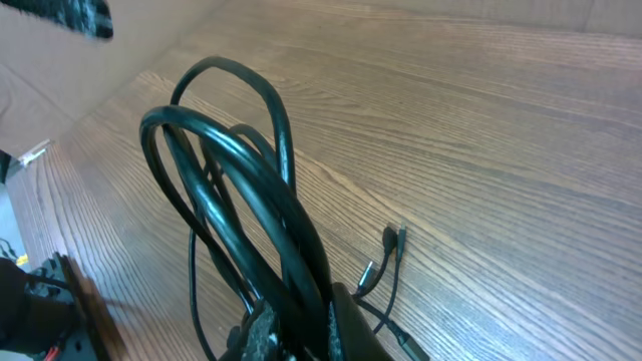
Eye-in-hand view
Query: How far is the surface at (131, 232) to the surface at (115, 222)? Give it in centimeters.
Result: I'd say 5.3 cm.
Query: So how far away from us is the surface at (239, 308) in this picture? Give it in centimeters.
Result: It's about 38.8 cm away.
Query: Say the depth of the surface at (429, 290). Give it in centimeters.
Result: 33.2 cm from the camera.
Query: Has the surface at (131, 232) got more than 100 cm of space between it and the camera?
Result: nope
